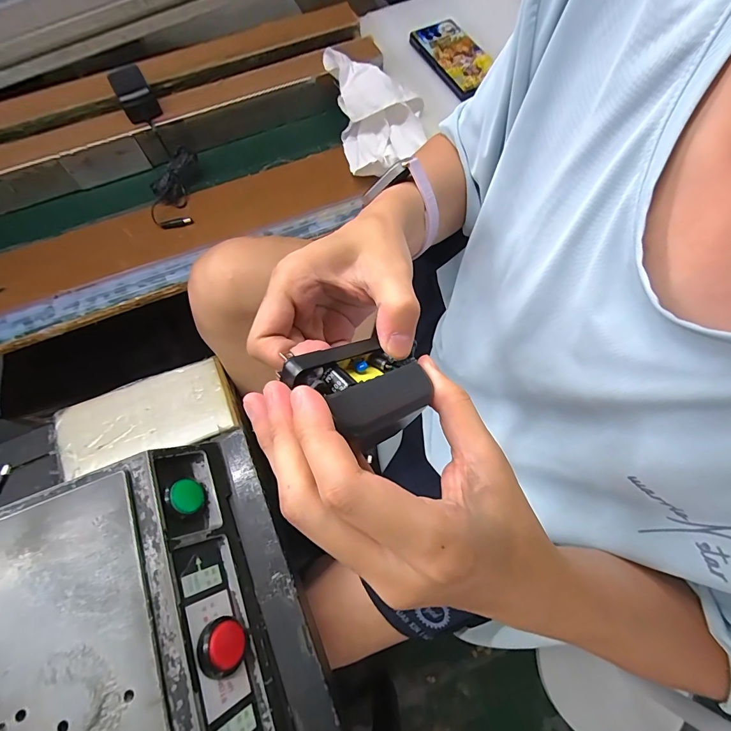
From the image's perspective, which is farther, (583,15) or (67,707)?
(67,707)

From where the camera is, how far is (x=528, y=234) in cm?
27.3

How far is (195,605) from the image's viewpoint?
0.348 m

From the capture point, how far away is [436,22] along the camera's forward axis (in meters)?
0.564

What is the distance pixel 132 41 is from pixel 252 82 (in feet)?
0.577

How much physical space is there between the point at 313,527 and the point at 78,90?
67.3cm

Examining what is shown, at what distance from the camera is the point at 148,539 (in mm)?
347

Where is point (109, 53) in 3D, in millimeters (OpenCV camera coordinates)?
(-358, -436, 536)

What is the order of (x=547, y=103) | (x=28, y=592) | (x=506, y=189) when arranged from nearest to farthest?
(x=547, y=103) < (x=506, y=189) < (x=28, y=592)

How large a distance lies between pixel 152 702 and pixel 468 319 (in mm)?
412

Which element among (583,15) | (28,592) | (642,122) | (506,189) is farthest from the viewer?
(28,592)

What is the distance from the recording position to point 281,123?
0.542 m

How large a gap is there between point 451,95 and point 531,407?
17.86 inches

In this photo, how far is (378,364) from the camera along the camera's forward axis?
0.645 ft

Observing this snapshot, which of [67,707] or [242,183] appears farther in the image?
[242,183]

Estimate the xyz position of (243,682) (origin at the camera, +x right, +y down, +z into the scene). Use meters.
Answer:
(-0.109, 0.284, 0.343)

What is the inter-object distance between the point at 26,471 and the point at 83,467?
0.078 metres

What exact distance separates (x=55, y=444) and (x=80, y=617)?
0.754ft

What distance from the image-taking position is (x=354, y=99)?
47.2 cm

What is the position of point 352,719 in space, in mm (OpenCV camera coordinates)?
(-27, 732, 792)

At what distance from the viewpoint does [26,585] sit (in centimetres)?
32.6

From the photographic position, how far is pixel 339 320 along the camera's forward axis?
245 mm

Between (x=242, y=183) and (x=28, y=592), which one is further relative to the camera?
(x=242, y=183)
